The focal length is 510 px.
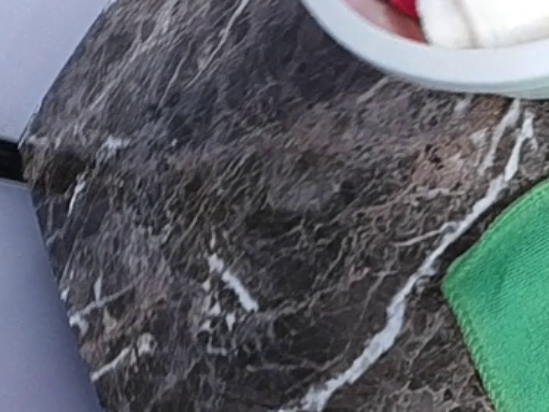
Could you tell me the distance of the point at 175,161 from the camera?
27.5 cm

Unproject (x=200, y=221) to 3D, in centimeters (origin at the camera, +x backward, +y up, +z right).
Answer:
(-25.6, -0.8, -3.8)

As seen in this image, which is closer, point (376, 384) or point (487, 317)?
point (487, 317)

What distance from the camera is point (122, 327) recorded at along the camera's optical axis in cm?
28.1

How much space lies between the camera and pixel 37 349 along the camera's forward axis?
0.33m

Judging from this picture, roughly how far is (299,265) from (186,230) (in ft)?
0.24

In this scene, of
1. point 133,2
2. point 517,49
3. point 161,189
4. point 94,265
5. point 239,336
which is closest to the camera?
point 517,49

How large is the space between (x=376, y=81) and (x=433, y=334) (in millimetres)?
107

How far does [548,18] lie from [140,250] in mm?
236

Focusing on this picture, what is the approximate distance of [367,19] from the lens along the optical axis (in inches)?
5.08

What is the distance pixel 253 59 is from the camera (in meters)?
0.25

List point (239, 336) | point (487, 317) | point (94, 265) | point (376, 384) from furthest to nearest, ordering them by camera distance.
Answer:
point (94, 265) → point (239, 336) → point (376, 384) → point (487, 317)

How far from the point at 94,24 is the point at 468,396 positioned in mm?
354

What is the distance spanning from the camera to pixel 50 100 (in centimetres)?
37.8

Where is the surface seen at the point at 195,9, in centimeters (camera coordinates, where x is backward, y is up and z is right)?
(-28.9, 11.9, -4.8)

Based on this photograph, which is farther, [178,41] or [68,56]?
[68,56]

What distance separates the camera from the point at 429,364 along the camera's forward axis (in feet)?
0.58

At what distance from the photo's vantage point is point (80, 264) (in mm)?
316

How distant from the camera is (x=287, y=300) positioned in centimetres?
21.8

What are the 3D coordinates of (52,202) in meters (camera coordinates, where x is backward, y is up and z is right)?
(-0.351, 0.003, -0.165)

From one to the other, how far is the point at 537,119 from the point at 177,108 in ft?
0.63

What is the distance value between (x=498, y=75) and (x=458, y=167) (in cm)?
8.6

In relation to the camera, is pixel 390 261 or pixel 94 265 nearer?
pixel 390 261
